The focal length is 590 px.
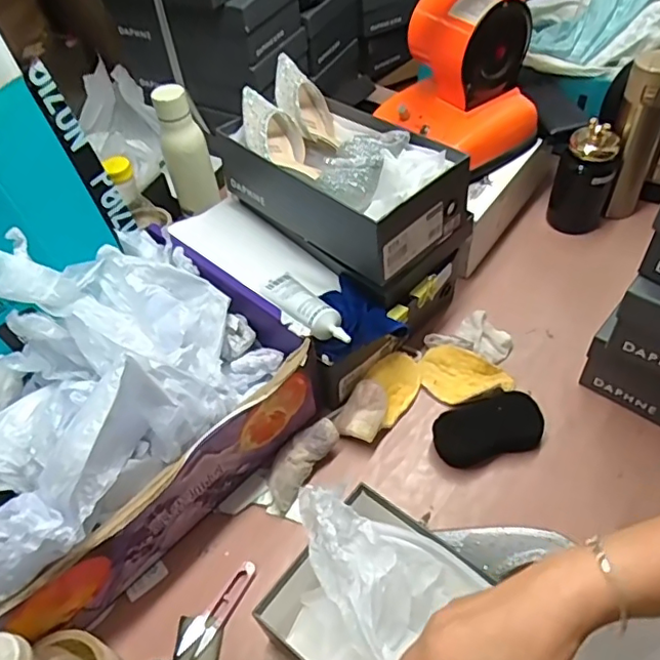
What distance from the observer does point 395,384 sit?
734 millimetres

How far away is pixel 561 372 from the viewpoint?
0.754m

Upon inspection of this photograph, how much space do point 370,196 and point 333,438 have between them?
0.278 m

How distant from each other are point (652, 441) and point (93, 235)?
0.690 m

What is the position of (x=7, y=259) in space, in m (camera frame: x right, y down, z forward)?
(-0.315, -0.069, 0.575)

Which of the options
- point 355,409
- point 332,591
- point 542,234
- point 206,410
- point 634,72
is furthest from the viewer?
point 542,234

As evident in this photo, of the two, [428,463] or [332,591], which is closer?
[332,591]

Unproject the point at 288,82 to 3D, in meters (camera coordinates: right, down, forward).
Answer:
(-0.053, -0.318, 0.755)

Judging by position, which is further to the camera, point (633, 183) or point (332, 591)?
point (633, 183)

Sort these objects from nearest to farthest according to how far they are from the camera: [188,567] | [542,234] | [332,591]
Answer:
[332,591]
[188,567]
[542,234]

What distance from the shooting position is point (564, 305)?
2.638ft

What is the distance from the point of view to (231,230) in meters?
0.805

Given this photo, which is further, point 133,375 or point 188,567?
point 188,567

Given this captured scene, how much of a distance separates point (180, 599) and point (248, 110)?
1.872 feet

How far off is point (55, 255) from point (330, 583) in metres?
0.448

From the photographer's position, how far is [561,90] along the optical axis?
0.921 metres

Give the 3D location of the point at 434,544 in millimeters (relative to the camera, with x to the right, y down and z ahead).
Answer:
(96, 197, 540)

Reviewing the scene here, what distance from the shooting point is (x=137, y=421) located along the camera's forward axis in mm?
536

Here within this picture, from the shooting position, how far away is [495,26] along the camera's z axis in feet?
2.497

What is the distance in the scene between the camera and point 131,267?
0.667m

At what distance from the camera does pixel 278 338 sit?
66.0 cm

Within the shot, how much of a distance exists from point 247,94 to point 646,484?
2.173 ft

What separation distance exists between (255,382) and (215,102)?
1.902 ft
